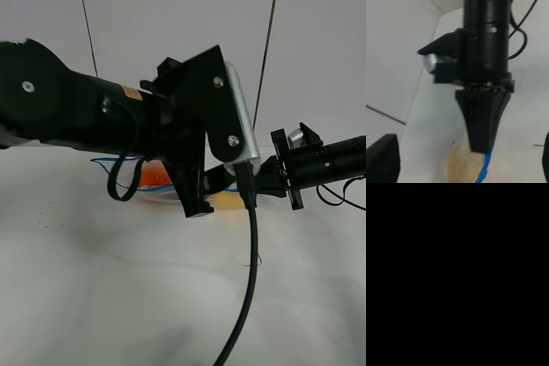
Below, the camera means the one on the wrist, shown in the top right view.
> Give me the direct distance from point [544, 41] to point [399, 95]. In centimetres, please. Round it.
About 50cm
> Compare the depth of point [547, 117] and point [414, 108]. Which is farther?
Point [414, 108]
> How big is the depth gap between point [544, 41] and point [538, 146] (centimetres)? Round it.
About 8cm
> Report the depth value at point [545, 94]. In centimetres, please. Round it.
About 41cm
